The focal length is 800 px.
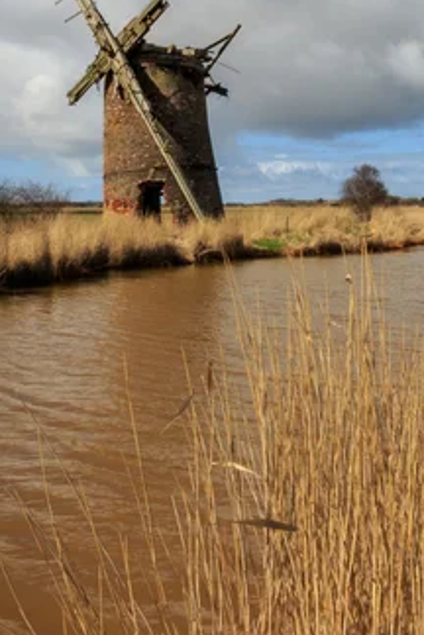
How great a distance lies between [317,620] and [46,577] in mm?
2099

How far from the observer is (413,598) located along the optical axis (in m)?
1.72

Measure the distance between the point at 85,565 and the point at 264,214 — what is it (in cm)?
2032

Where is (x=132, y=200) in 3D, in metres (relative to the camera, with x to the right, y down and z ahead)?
(-2.01, -2.97, 20.14)

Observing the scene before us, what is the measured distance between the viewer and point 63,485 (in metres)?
4.61

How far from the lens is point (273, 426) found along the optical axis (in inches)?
81.2

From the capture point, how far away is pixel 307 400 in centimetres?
203

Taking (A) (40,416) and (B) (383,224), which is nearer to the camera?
(A) (40,416)

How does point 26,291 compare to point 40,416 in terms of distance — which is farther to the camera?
point 26,291

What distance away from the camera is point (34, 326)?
32.9 ft

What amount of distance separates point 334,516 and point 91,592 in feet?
5.81

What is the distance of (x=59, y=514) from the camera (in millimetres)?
4077

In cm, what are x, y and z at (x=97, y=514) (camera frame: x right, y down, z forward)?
(-57, 97, 403)

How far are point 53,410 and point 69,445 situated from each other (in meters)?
0.89

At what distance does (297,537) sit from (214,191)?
1957 centimetres

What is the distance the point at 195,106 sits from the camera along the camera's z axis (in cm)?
2021

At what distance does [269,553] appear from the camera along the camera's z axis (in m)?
1.87

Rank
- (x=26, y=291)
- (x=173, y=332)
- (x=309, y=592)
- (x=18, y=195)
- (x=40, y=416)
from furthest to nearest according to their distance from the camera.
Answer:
(x=18, y=195) > (x=26, y=291) > (x=173, y=332) > (x=40, y=416) > (x=309, y=592)

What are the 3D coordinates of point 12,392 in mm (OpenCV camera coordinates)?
(-1614, 607, 6588)

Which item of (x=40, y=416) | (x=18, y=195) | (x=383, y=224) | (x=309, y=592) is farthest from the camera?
(x=383, y=224)

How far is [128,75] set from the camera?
1881 centimetres

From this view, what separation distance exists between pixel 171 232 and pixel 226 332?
976 centimetres

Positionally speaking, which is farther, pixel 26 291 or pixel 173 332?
pixel 26 291
